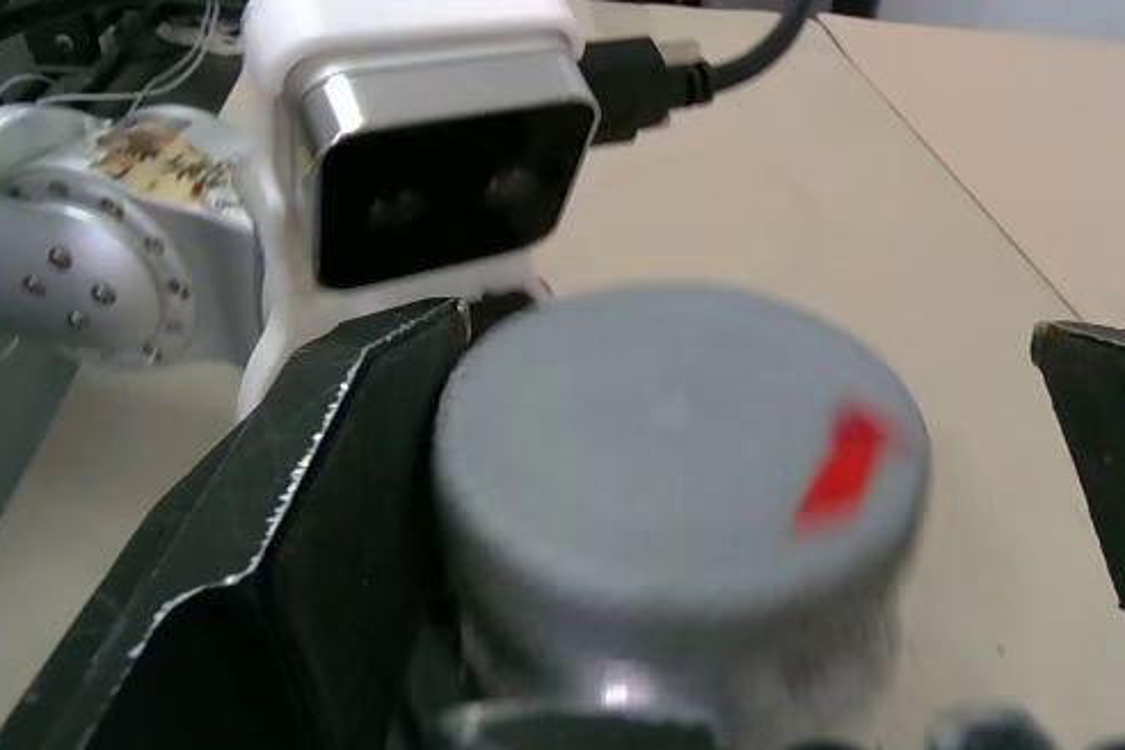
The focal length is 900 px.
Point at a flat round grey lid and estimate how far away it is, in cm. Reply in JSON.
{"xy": [675, 433], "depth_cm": 8.2}
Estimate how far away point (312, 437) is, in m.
0.07
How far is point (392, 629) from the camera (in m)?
0.07
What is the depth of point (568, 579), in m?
0.07
